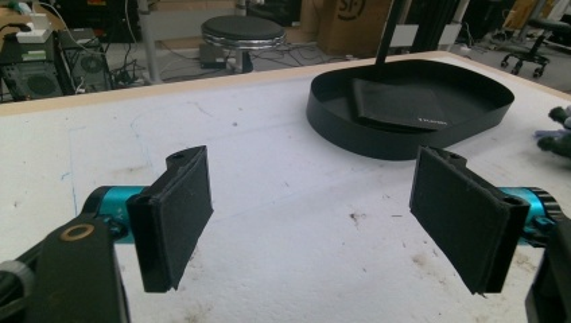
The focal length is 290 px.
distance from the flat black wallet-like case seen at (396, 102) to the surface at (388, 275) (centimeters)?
22.5

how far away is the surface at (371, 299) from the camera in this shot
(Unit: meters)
0.163

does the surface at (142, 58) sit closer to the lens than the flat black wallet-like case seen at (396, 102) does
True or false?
false

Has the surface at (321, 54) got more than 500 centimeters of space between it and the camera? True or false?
false

